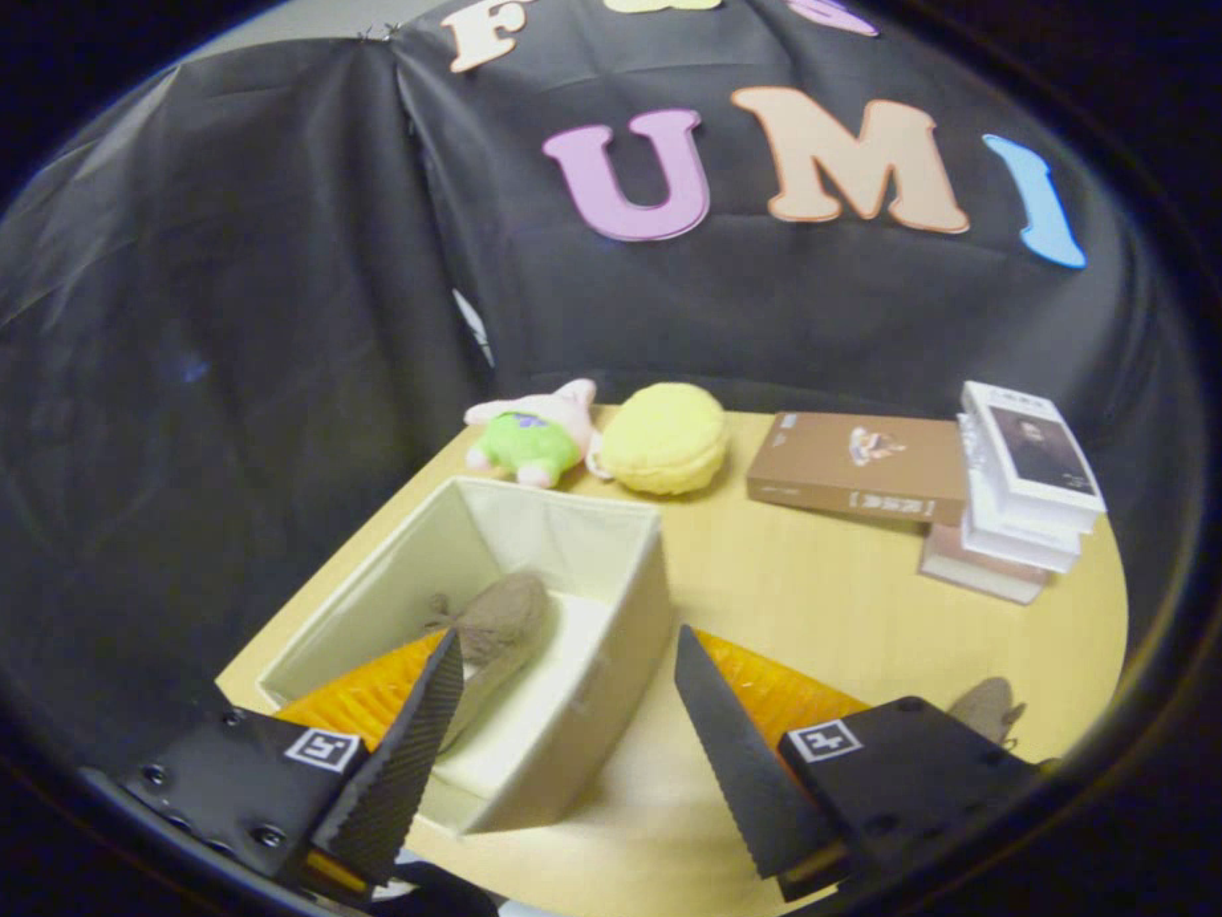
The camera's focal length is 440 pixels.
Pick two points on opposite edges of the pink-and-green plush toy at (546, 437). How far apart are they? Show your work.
Real size: about 18.9 cm
Edges: (467, 457), (593, 426)
Size in the image = sqrt((593 - 467)^2 + (457 - 426)^2) = 130 px
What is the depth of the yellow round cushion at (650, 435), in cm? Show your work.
Real size: about 15.5 cm
Edges: (606, 428), (726, 448)
Size in the image = sqrt((726 - 606)^2 + (448 - 428)^2) = 122 px
Depth = focal length * real size / size in the image = 440 * 15.5 / 122 = 55.9 cm
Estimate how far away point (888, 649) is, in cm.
30.0
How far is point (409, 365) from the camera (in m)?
0.85
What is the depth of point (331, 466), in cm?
70.8
